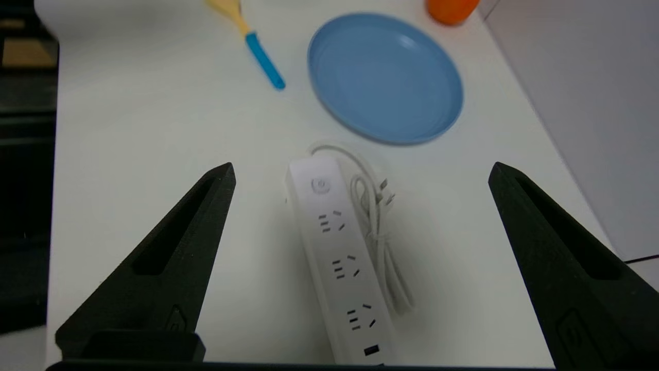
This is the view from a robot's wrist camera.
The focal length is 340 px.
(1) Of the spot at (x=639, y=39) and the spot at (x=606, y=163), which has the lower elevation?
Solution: spot at (x=606, y=163)
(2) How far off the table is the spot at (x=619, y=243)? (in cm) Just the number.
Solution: 1.6
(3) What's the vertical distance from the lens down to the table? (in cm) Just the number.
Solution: 30.8
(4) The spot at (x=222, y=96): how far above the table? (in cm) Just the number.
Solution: 0.0
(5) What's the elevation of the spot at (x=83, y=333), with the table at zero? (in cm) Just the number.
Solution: 23.4
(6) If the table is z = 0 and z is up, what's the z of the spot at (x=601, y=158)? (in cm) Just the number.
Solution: 4.9
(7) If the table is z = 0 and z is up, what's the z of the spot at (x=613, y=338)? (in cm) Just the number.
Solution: 25.5
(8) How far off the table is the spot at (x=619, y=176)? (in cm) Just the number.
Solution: 5.6
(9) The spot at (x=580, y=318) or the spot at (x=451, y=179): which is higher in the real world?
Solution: spot at (x=580, y=318)
